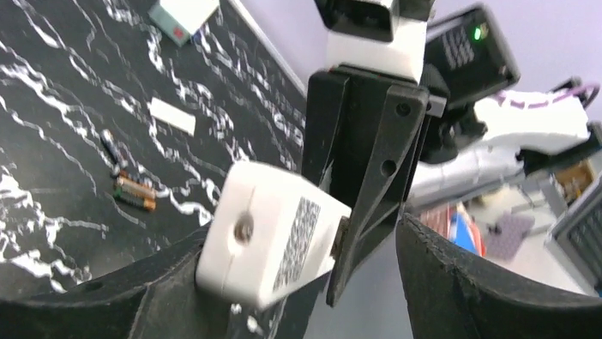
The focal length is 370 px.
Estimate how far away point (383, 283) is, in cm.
73.8
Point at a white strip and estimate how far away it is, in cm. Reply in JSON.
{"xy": [163, 111], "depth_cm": 47.1}
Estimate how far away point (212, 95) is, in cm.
55.1
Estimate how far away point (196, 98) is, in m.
0.52
